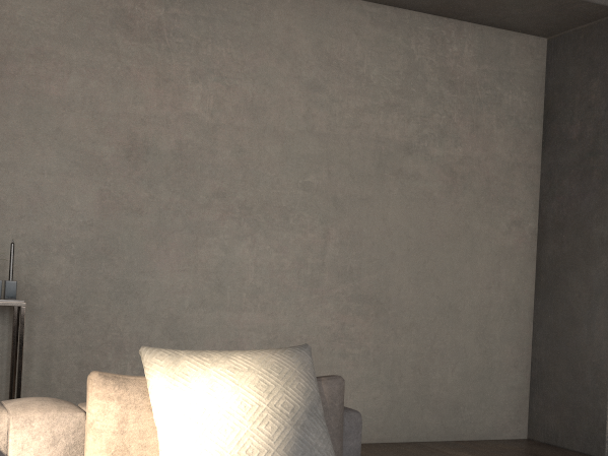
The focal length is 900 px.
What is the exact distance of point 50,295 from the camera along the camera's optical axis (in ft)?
15.7

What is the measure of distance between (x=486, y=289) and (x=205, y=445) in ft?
13.0

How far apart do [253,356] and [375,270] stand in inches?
123

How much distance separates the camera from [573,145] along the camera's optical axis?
593 cm

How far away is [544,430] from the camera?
5936 mm

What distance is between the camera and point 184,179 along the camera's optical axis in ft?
16.8

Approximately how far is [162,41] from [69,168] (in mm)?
902

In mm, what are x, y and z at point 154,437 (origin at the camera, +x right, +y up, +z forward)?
(-412, -577, 2442)

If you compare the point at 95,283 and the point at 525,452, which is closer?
the point at 95,283

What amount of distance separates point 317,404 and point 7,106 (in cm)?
296

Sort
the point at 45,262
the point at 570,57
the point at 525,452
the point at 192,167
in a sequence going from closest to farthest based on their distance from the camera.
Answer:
1. the point at 45,262
2. the point at 192,167
3. the point at 525,452
4. the point at 570,57

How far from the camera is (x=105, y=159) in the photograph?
4949mm

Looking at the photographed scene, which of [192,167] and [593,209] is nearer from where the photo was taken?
[192,167]

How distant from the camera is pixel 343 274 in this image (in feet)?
18.2

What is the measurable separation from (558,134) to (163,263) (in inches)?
111

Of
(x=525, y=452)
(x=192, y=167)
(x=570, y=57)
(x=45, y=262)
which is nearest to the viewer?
(x=45, y=262)

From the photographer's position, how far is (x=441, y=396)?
19.0 ft

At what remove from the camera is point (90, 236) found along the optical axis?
16.1ft

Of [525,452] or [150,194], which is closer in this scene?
[150,194]

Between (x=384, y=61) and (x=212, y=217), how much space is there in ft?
4.98

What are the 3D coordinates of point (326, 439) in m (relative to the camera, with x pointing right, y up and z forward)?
(0.06, -0.59, 2.47)

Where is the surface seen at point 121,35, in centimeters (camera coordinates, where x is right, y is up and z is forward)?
(-101, 106, 502)

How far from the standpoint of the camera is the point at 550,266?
6029 mm
